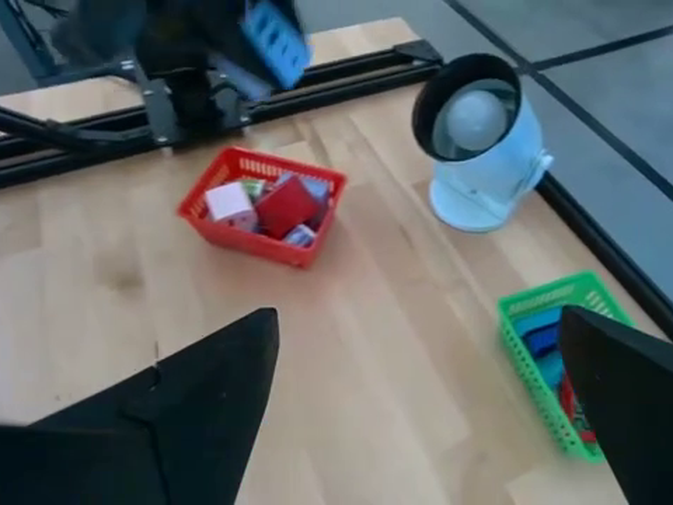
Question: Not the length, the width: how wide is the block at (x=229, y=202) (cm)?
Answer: 4.4 cm

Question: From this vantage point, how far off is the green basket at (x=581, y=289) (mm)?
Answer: 457 mm

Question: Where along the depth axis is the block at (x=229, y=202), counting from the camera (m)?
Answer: 0.477 m

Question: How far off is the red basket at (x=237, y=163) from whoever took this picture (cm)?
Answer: 54.1 cm

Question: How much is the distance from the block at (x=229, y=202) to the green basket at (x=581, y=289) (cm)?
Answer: 37.3 cm

